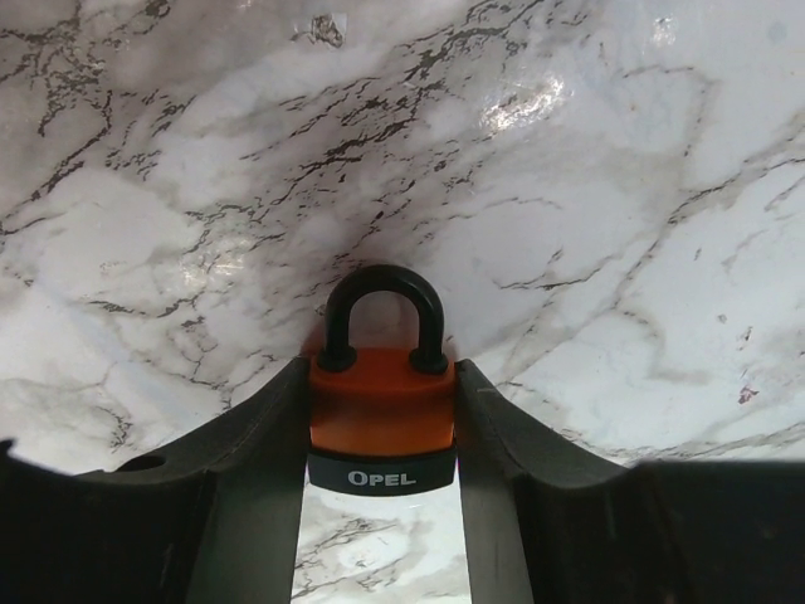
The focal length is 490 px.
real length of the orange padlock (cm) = 6.3
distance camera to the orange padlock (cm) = 13.0
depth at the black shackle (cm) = 12.9
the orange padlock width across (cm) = 3.8
